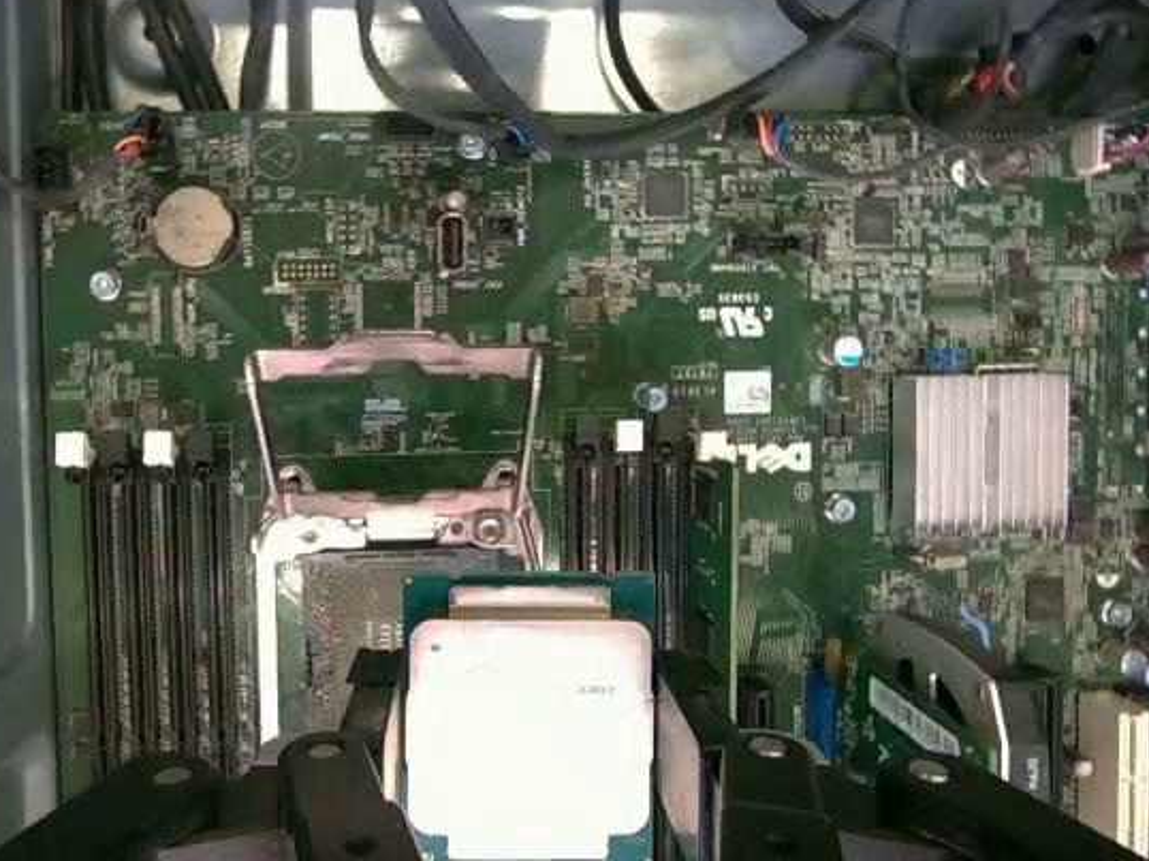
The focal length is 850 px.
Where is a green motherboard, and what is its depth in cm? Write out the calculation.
Pixel: (735, 370)
Edges: (56, 454), (1143, 431)
Apparent size = sqrt((1143 - 56)**2 + (454 - 431)**2) = 1087 px
Actual size ~ 29.3 cm
Distance = focal length * actual size / apparent size = 850 * 29.3 / 1087 = 22.9 cm
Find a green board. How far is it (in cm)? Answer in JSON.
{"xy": [688, 274], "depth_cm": 22.8}
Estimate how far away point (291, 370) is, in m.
0.177
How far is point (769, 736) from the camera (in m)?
0.110
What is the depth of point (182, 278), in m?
0.219
